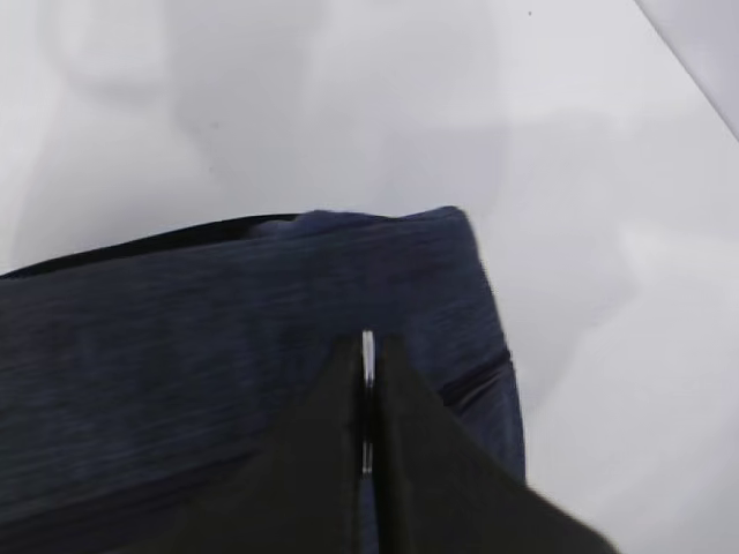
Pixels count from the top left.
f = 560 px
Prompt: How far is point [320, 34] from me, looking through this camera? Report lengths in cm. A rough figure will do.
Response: 36 cm

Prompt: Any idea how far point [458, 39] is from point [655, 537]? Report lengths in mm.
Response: 314 mm

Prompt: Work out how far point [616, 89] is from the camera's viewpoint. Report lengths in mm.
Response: 362 mm

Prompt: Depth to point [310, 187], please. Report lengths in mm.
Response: 341 mm

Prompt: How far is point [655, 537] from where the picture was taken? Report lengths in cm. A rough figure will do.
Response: 32 cm

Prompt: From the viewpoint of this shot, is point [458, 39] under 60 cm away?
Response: Yes

